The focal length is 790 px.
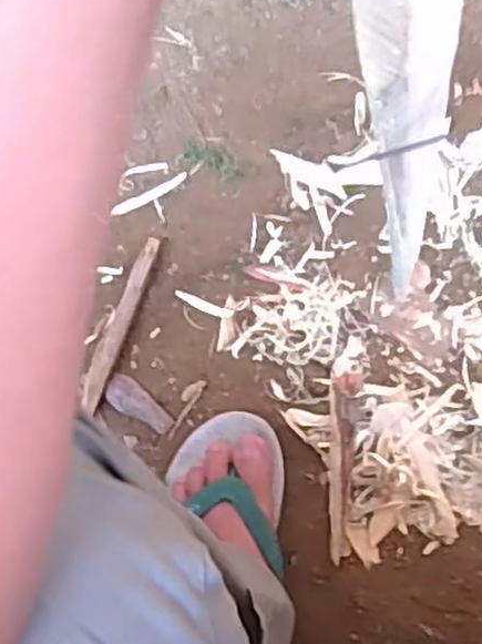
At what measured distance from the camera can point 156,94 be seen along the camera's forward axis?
734 millimetres

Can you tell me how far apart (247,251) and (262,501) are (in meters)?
0.217

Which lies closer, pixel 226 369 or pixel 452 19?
pixel 452 19

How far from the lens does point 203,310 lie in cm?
69.5

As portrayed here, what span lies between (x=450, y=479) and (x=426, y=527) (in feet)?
0.140

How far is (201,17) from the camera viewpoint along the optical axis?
2.419 feet

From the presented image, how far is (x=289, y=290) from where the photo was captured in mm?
682

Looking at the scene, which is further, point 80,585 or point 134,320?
point 134,320

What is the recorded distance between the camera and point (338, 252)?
2.215 ft

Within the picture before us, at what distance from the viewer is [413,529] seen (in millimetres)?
638

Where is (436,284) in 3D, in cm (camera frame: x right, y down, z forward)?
(15.5, -2.9, 66.1)

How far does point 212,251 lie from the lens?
2.314 feet

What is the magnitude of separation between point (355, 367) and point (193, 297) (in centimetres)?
15.4

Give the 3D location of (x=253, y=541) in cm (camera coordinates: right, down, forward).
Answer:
(0.9, 17.2, 61.0)

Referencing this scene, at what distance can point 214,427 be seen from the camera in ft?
2.177

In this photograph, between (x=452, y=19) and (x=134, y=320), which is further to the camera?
(x=134, y=320)

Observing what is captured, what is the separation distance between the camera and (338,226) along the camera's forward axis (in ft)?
2.233

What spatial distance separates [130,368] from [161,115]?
230 mm

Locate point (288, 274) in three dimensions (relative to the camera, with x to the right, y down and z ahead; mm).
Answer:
(39, -39, 687)

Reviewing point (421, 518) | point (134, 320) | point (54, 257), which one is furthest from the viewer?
point (134, 320)

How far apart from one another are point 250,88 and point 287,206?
4.28 inches

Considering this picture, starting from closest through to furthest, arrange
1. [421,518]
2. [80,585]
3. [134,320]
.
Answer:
[80,585]
[421,518]
[134,320]
